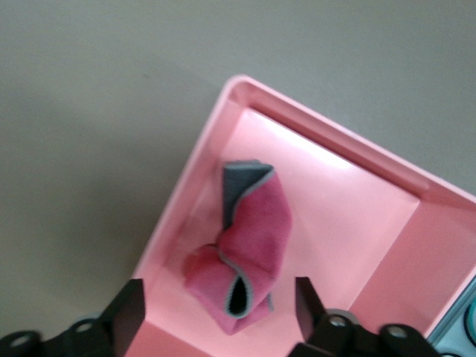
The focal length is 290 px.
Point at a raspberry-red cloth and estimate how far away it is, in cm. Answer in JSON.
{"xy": [253, 246], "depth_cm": 29.3}
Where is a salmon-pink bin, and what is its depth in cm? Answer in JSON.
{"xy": [190, 179], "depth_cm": 24.7}
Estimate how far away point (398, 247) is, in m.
0.310
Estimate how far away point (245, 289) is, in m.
0.276
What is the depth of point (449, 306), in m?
0.219
